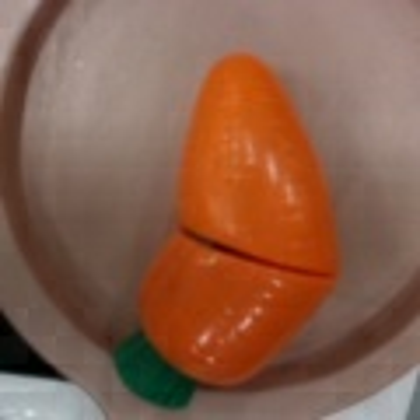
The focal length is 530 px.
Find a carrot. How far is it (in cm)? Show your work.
Position in the image: (253, 253)
Opposite edges: (208, 384), (292, 106)
Span in the image = √((292 − 208)² + (384 − 106)²) = 290 px
Actual span ≈ 6.5 cm
Depth = focal length × actual span ÷ span in the image = 530 × 6.5 ÷ 290 = 11.9 cm
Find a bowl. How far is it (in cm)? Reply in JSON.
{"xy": [99, 103], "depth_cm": 13.4}
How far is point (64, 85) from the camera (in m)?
0.133
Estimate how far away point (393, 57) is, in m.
0.134
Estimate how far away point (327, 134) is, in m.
0.139
